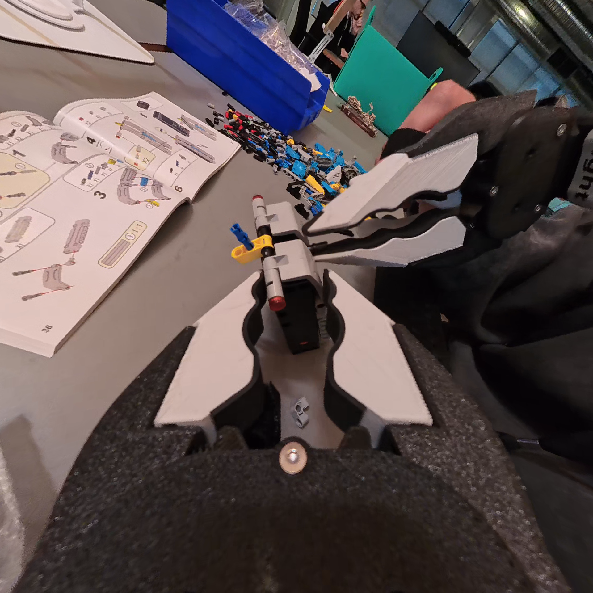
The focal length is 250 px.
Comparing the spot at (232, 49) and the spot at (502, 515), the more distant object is the spot at (232, 49).
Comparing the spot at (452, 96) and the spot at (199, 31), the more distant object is the spot at (199, 31).
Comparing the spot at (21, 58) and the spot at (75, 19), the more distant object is the spot at (75, 19).
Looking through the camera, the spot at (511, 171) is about 14.2cm away.
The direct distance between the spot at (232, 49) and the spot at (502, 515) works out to 62.9cm.
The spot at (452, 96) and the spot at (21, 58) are 40.7cm apart.
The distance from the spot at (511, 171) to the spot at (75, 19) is 55.2cm.
